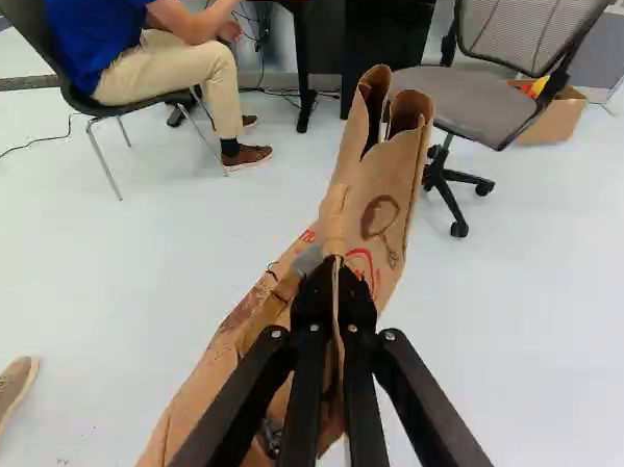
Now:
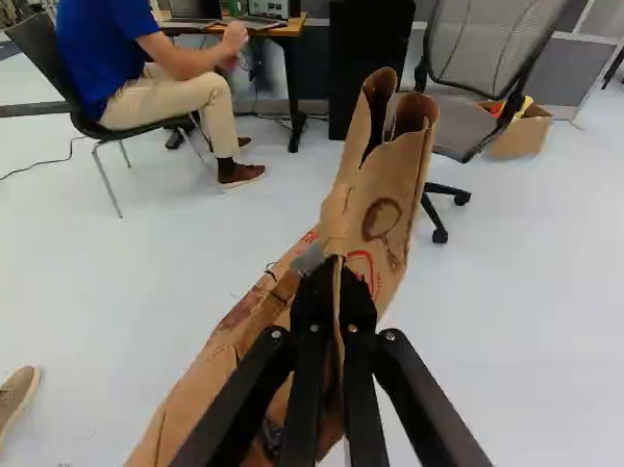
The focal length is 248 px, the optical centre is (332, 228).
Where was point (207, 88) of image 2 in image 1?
[210, 60]
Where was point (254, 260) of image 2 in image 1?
[259, 250]
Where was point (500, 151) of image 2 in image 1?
[530, 136]
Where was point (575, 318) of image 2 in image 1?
[601, 323]
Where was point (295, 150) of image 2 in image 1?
[304, 130]
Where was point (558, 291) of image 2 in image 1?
[585, 293]
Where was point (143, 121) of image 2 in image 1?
[139, 96]
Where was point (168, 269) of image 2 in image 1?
[169, 257]
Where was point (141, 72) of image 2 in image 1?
[138, 41]
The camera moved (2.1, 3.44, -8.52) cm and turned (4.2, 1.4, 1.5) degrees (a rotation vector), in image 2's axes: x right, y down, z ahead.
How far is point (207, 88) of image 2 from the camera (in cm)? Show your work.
In image 1: (210, 60)
Lens distortion: small
Corrected for the turn = (210, 60) rotated by (-4.2, -1.4, -1.5) degrees = (204, 87)
Parallax in x = 204 - 207 = -3 px, too small to triangulate
Depth by eye ≈ 105.0 cm
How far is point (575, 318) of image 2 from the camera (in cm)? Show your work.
In image 1: (601, 323)
Lens distortion: too large to triangulate
Depth by eye ≈ 102.6 cm
